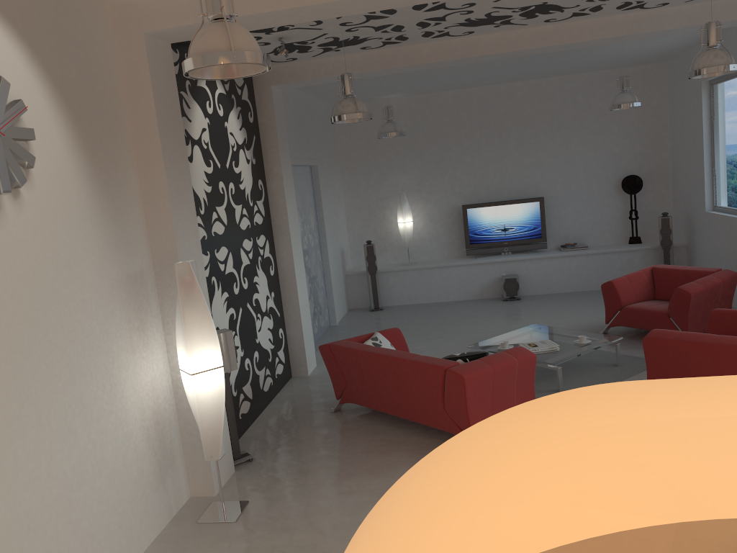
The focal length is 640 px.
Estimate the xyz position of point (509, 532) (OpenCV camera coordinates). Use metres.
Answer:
(0.19, 0.35, 0.87)

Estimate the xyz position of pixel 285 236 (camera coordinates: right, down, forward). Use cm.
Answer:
(-94, -45, 721)

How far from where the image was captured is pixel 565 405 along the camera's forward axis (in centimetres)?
120

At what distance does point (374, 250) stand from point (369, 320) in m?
1.22

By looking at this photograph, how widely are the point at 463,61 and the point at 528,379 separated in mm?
3518

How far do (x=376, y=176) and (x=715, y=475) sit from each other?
1058 cm

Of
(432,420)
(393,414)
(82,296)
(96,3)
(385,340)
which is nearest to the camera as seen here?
(82,296)

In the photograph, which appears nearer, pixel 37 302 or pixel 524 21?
pixel 37 302

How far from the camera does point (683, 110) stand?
9.66 meters

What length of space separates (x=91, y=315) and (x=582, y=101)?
356 inches

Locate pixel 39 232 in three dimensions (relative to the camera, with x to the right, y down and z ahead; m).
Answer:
(-1.73, -0.23, 3.36)

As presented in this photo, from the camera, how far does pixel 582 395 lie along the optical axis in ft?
3.99

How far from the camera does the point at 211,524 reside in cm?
432

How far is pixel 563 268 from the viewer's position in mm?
10416

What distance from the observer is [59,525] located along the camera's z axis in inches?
130

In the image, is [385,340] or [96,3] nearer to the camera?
[96,3]

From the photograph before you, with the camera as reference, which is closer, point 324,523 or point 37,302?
point 37,302

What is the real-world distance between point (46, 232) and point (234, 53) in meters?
1.58

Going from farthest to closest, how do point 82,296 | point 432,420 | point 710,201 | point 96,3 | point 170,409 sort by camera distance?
point 710,201
point 432,420
point 170,409
point 96,3
point 82,296

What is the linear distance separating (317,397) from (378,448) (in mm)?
1574

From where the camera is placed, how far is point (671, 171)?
10463 mm

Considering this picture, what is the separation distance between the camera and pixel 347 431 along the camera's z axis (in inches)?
223

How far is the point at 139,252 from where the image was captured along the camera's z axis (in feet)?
14.2
